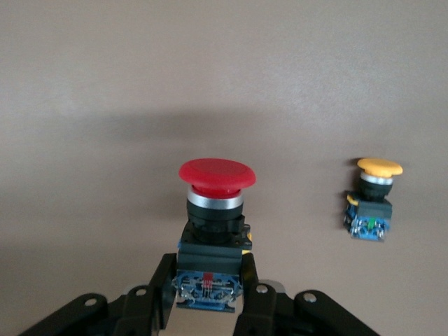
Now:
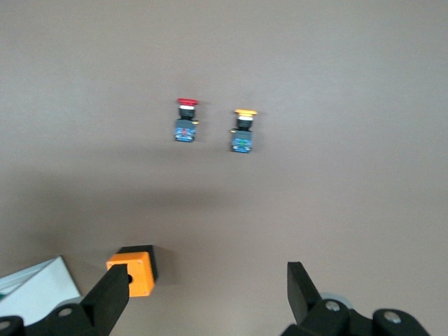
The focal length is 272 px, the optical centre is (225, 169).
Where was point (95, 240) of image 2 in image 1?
out of view
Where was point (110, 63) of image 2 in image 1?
[121, 78]
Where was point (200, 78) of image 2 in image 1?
[289, 103]
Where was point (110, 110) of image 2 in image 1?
[125, 159]
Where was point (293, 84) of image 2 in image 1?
out of view
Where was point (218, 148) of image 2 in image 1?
[316, 225]
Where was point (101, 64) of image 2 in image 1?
[105, 79]
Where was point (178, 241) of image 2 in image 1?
out of view
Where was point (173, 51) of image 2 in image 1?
[238, 53]
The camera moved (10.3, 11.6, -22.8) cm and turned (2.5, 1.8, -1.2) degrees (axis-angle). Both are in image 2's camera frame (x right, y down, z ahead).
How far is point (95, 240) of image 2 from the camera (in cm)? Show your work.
Same point in image 1: out of view, so can't triangulate
Depth by eye: about 58.0 cm
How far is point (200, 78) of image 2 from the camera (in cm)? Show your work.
Same point in image 1: (289, 103)
Lens distortion: small
Without the rotation = (289, 103) rotated by (-2.5, -1.8, 1.2) degrees = (281, 117)
Shift in x = 281 - 200 = 81 px
Pixels from centre = 281 - 225 = 56 px
Depth = (focal length * move right - pixels from centre * move ahead) / shift = (272 * 10.3 - 56 * (-22.8)) / 81 = (2801.6 - (-1276.8)) / 81 = 4078.4 / 81 = 50.4 cm
